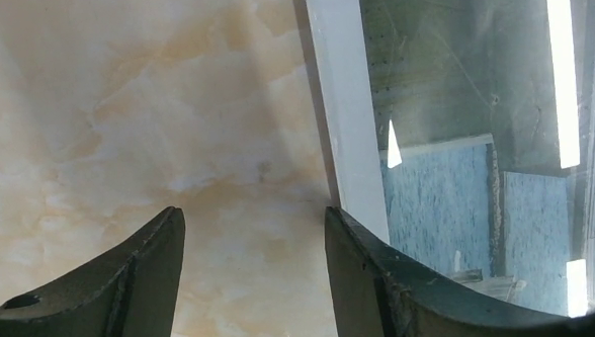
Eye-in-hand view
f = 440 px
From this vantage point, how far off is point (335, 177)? 14.7 centimeters
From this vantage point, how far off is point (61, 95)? 13.6 centimeters
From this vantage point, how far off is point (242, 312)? 17.1 centimeters
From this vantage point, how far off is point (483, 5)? 12.8 centimeters
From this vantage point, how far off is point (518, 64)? 13.5 centimeters
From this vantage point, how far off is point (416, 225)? 15.5 centimeters
